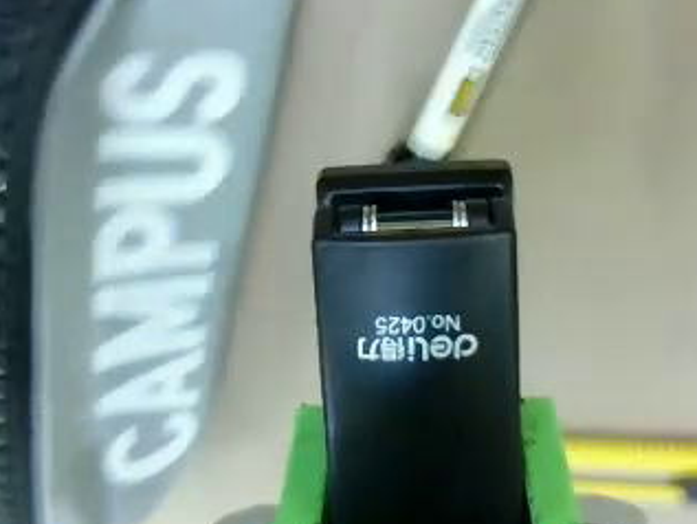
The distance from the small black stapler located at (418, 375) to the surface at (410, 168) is 0.032 metres.
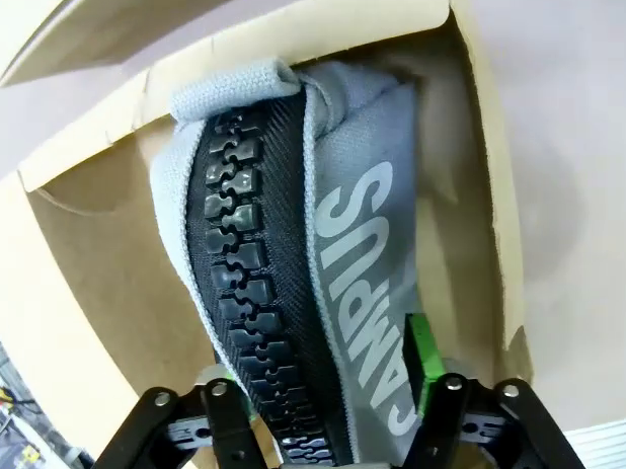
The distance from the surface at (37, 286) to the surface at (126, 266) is 0.054 metres.
